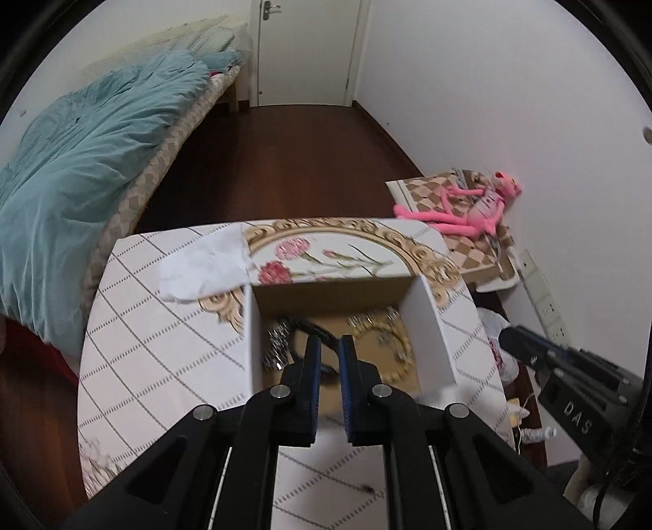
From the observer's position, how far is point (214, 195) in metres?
1.03

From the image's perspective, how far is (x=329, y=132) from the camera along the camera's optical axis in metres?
1.53

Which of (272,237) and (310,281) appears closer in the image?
(310,281)

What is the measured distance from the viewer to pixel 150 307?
0.26 meters

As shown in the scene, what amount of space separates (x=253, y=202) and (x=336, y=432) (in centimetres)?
100.4

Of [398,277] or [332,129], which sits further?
[332,129]

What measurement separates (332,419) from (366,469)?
65mm

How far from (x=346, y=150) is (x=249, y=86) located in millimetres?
1148

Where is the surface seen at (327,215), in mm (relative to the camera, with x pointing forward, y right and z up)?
(1038, -1, 262)

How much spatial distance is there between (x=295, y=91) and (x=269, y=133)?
715mm

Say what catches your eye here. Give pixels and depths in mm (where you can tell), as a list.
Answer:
- teal duvet (81, 162)
- small black ring (326, 369)
- white cardboard box (430, 325): 228 mm
- patterned table (143, 347): 228 mm

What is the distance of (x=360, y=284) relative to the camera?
245mm

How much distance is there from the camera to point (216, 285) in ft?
0.92

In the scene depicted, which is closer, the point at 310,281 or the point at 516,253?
the point at 310,281

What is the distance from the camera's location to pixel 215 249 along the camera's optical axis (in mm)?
306

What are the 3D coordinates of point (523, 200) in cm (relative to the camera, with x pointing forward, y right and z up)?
(60.4, 64.3, 25.0)

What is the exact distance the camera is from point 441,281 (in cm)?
33.3

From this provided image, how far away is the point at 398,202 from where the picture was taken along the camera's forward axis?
0.82 m
